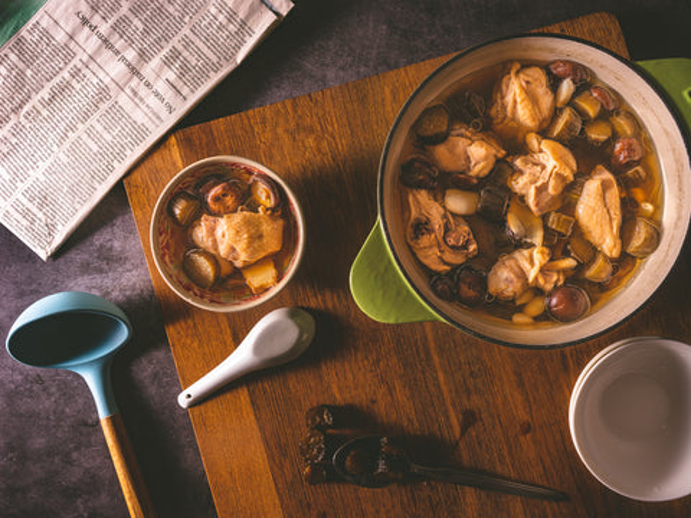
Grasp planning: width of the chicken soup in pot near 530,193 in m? 0.208 m.
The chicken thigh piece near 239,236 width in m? 0.043 m.
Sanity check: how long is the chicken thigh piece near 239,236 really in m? 0.071 m.
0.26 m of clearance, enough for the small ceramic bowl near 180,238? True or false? True.
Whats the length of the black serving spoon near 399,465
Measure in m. 0.197 m.
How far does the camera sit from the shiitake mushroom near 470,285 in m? 0.542 m.
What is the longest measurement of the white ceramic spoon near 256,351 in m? 0.132 m.
